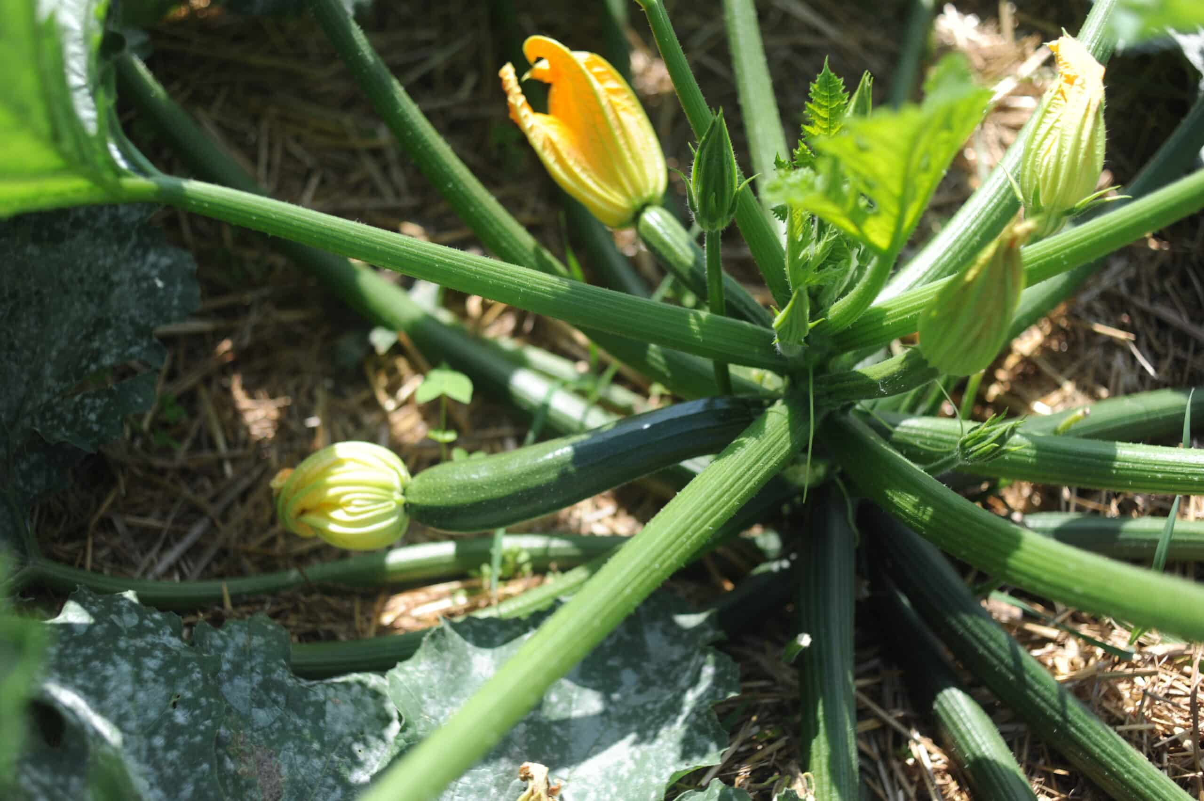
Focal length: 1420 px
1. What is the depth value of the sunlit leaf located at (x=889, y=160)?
About 451mm from the camera.
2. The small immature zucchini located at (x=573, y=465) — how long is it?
157mm, roughly.
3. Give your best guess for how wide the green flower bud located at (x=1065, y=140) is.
Looks like 27mm.
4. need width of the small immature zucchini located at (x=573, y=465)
The small immature zucchini located at (x=573, y=465): about 27mm.
